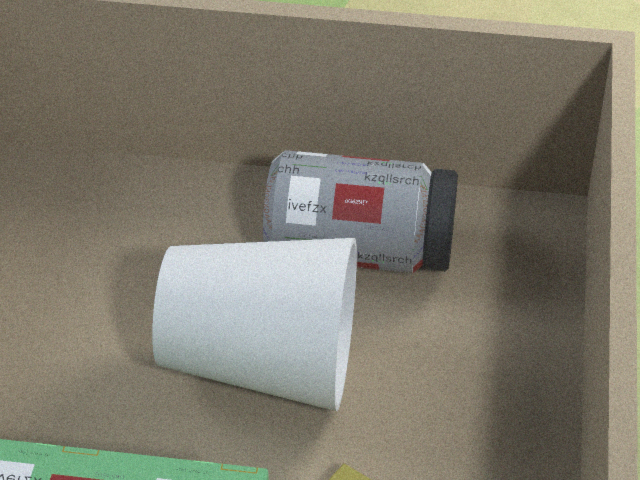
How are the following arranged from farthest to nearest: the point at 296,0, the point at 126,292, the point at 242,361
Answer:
the point at 296,0 → the point at 126,292 → the point at 242,361

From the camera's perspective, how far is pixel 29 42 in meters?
0.947

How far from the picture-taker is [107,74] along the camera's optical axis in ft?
3.136

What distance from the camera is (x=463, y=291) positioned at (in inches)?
36.00

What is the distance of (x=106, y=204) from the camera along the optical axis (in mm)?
966

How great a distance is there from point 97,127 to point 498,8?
12.04 inches

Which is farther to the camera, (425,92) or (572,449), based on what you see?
(425,92)

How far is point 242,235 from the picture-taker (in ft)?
3.107

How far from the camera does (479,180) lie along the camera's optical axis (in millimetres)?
975

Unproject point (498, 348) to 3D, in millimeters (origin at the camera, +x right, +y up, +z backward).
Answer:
(99, -60, -883)

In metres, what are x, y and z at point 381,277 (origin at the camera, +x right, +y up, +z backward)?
(0.036, -0.022, -0.922)

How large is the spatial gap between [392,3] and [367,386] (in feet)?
1.161

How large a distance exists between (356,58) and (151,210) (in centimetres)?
15.6

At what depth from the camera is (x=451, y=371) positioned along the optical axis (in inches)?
34.30

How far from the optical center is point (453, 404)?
2.804 feet

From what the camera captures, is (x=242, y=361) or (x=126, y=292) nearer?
(x=242, y=361)

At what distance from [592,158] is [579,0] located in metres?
0.209
